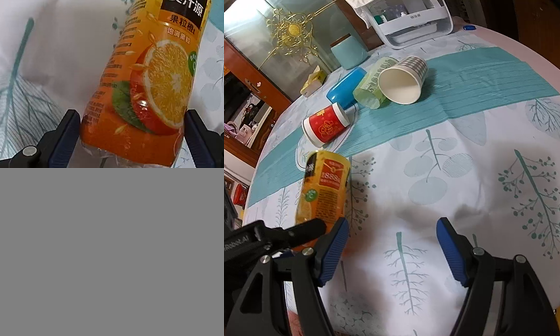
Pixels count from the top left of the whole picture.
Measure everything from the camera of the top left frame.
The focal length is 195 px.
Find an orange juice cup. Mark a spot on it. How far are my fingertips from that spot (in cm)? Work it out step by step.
Where the fingertips would meet: at (128, 115), depth ~ 13.1 cm
Orange juice cup: at (155, 71), depth ~ 9.8 cm
Ahead = object depth - fingertip depth = 9.8 - 13.1 = -3.3 cm
Right of the fingertips ~ 1.4 cm
Down from the fingertips ~ -3.1 cm
Total distance = sqrt(ahead**2 + right**2 + down**2) = sqrt((-3.3)**2 + 1.4**2 + (-3.1)**2) = 4.7 cm
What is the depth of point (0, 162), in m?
0.067
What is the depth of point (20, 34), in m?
0.119
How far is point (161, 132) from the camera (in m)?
0.091
